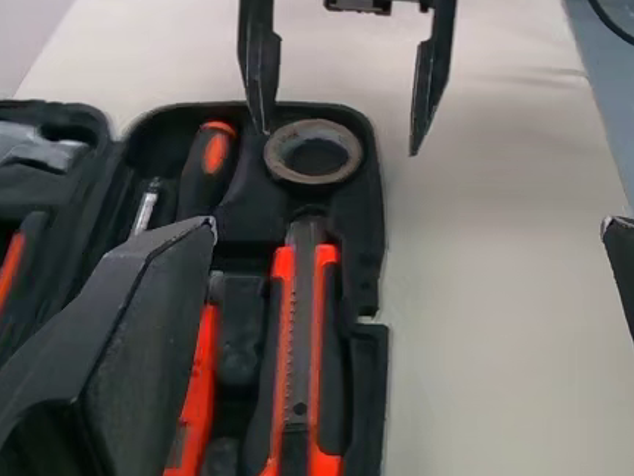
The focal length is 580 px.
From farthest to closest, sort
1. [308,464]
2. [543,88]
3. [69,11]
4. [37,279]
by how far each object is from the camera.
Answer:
[69,11] → [543,88] → [37,279] → [308,464]

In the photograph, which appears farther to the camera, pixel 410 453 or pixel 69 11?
pixel 69 11

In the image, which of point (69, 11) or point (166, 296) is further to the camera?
point (69, 11)

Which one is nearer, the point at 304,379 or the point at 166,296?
the point at 166,296

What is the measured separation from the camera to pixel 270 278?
0.881 feet

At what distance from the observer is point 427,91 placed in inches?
10.54

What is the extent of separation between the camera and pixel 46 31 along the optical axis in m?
0.46

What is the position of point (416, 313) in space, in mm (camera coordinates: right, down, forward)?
(47, 35, 273)

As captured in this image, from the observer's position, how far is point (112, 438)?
66mm

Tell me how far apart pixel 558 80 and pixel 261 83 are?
199 mm

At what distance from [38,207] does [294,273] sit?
0.14 meters

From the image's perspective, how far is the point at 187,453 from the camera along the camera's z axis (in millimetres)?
222

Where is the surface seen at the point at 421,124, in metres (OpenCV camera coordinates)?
(0.051, -0.056, 0.278)

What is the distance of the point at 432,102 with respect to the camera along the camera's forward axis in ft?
0.89

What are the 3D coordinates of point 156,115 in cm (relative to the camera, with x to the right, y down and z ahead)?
(-9.1, -7.0, 33.6)

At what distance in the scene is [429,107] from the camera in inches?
10.74

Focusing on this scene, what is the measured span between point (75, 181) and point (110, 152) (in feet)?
0.08

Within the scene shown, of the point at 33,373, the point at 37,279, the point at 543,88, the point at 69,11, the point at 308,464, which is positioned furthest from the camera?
the point at 69,11

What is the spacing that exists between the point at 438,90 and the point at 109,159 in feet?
0.58

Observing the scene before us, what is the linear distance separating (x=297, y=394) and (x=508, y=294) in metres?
0.11

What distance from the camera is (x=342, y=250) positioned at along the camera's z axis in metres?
0.27

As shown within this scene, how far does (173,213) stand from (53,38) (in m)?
0.24

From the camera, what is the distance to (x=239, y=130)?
0.33m
